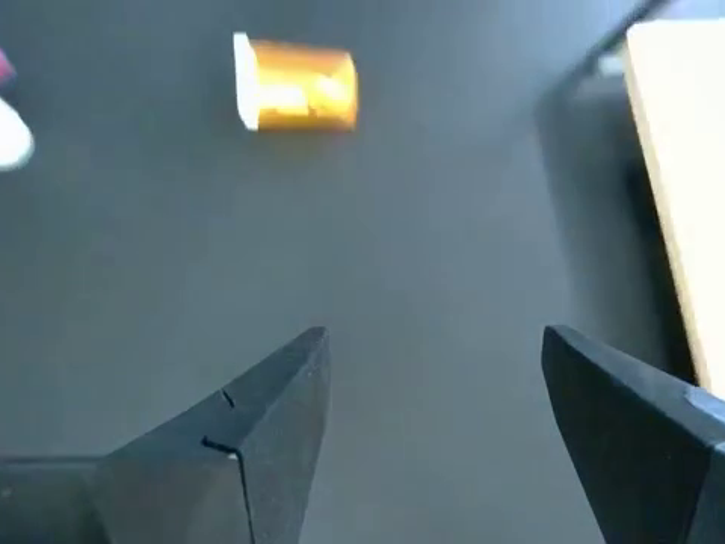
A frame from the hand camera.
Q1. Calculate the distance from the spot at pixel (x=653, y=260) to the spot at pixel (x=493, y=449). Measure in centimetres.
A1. 18.3cm.

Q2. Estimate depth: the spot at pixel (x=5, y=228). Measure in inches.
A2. 11.4in.

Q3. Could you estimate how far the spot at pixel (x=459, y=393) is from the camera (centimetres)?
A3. 31.2cm.

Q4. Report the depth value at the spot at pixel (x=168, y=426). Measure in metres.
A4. 0.068m.

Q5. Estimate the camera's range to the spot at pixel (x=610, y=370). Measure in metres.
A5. 0.078m.

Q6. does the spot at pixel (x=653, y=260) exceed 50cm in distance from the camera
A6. No.

